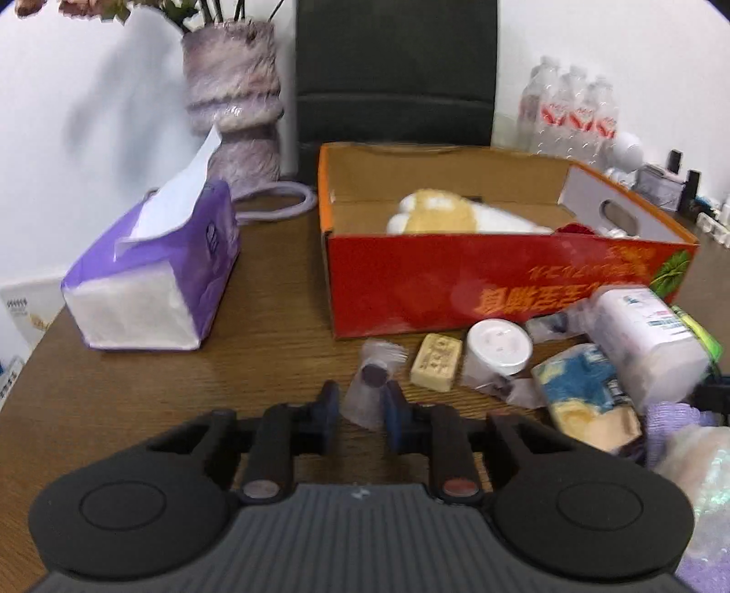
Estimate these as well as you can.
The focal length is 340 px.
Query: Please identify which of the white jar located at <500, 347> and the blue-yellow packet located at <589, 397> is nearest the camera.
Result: blue-yellow packet
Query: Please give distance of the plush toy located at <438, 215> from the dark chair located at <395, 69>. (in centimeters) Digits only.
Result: 26.0
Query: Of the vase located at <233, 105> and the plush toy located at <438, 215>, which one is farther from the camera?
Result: vase
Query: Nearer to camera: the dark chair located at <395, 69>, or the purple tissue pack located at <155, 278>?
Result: purple tissue pack
